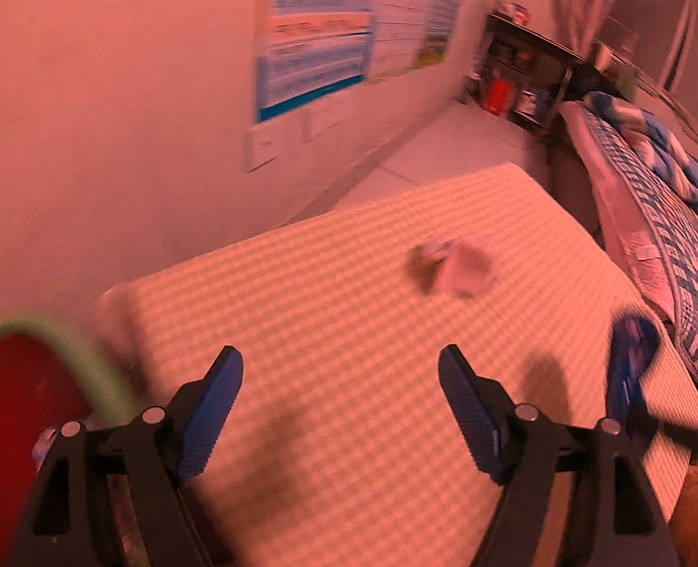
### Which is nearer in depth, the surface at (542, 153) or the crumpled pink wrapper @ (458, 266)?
crumpled pink wrapper @ (458, 266)

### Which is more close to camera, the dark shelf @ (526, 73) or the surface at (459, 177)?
surface at (459, 177)

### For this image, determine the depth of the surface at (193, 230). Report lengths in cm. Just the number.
51.0

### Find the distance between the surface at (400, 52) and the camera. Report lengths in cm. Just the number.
79.3

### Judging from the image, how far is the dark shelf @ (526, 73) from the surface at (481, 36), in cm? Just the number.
43.1

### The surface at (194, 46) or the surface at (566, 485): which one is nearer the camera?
surface at (566, 485)

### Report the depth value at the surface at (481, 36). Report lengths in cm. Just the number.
156.6

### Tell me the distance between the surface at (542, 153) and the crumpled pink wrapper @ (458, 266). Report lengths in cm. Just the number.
200.8

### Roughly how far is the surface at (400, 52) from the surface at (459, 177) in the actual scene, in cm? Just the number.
70.8

